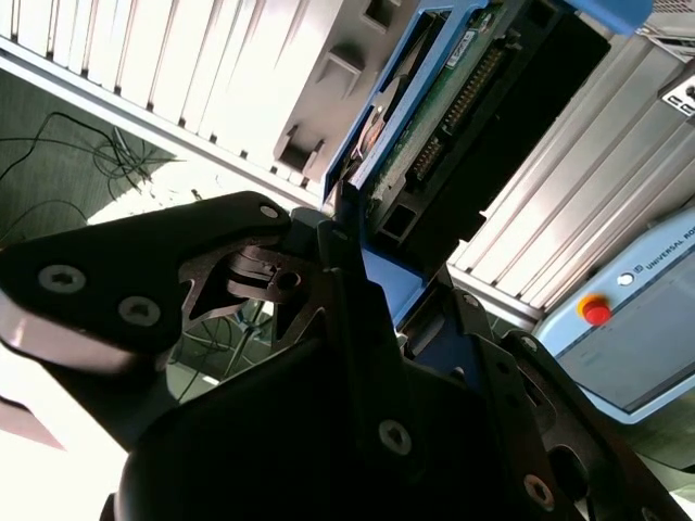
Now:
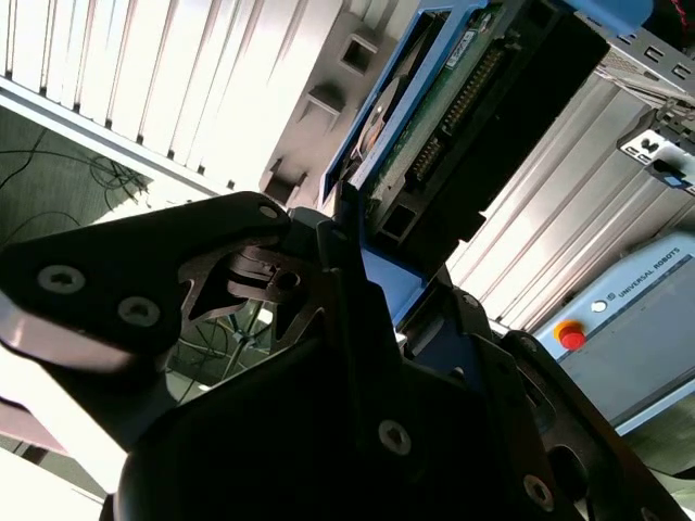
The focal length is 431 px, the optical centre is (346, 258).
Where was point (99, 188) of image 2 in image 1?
[102, 177]
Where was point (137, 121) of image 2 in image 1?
[147, 87]
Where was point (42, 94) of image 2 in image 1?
[49, 59]
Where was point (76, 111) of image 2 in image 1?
[84, 76]
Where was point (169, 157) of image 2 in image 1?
[181, 126]
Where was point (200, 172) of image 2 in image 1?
[212, 140]
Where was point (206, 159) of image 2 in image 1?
[219, 128]
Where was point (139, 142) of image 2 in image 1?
[149, 109]
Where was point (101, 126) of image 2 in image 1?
[110, 92]
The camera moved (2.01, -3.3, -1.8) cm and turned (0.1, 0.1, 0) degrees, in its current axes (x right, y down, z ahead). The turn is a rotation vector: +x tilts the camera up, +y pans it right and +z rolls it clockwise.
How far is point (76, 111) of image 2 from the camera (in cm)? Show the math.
Match in image 1: (84, 76)
Lens distortion: small
With the camera's turn undone = (84, 76) rotated by (-0.1, -0.1, 0) degrees = (83, 77)
Parallax in y = 77 − 111 = -34 px
Pixels from centre = 77 − 258 = -181 px
Depth = (focal length × move down − pixels from centre × move ahead) / parallax = (431 × (-3.3) − (-181) × (-1.8)) / (-34) = (-1422.3 − 325.8) / (-34) = -1748.1 / (-34) = 51.4 cm
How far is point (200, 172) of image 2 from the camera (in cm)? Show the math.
Match in image 1: (212, 140)
Lens distortion: small
With the camera's turn undone = (212, 140) rotated by (-0.1, -0.1, 0) degrees = (211, 141)
Parallax in y = 141 − 172 = -31 px
Pixels from centre = 141 − 258 = -117 px
Depth = (focal length × move down − pixels from centre × move ahead) / parallax = (431 × (-3.3) − (-117) × (-1.8)) / (-31) = (-1422.3 − 210.6) / (-31) = -1632.9 / (-31) = 52.7 cm
